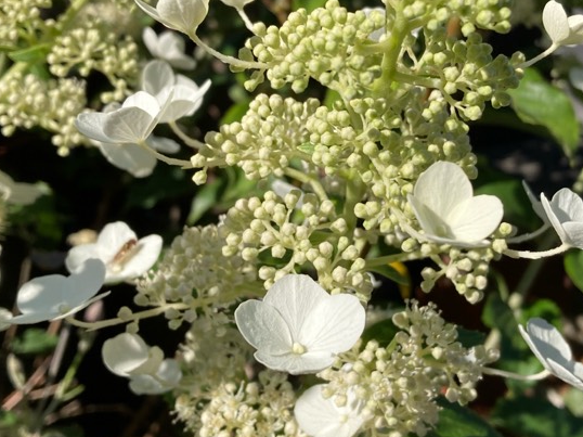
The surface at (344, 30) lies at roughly 0.26 metres from the camera.
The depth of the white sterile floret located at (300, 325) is 0.26 metres.
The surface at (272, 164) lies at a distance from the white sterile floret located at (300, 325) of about 0.04 metres.
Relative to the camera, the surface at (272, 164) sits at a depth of 0.28 metres.
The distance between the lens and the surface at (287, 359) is 0.25 metres.
